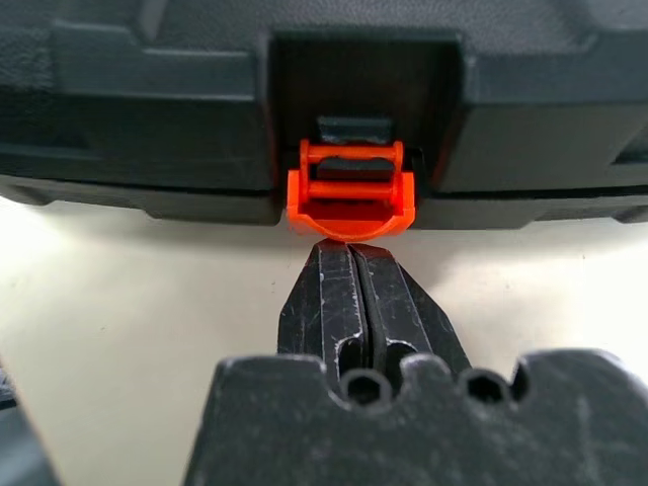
Which one's nearer, the point at (22, 306) or the point at (377, 259)?
Answer: the point at (377, 259)
Which one's nearer, the point at (521, 243) or the point at (419, 193)?
Answer: the point at (419, 193)
Please tell me the depth of the point at (524, 337) as seen from the camera. Give it in millimeters.
Answer: ~103 mm
Please report the distance between the lens and the point at (169, 208). Give it in millimeters.
Answer: ~106 mm
What's the depth of the point at (78, 468) in this frame, in millimeters?
Answer: ~94 mm
Taking depth into account, what's the distance between the point at (521, 243) and the point at (377, 259), in millimeters?
Answer: ~53 mm
